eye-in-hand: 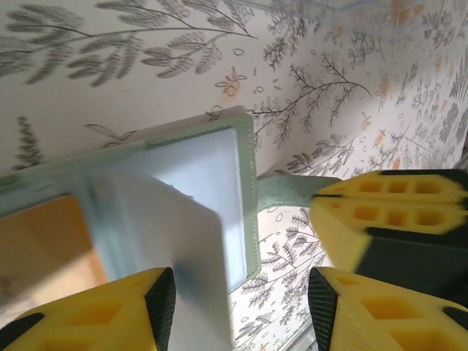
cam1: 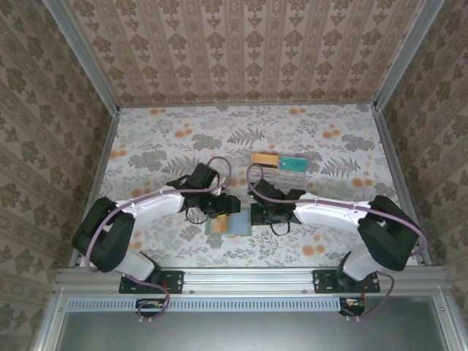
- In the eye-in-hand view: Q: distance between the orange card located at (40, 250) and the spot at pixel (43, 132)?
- approx. 3.9 cm
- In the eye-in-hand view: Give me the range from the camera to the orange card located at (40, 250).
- approx. 9.3 cm
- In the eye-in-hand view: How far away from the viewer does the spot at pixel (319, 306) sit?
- approx. 8.4 cm
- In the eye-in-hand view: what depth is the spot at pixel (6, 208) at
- approx. 8.9 cm
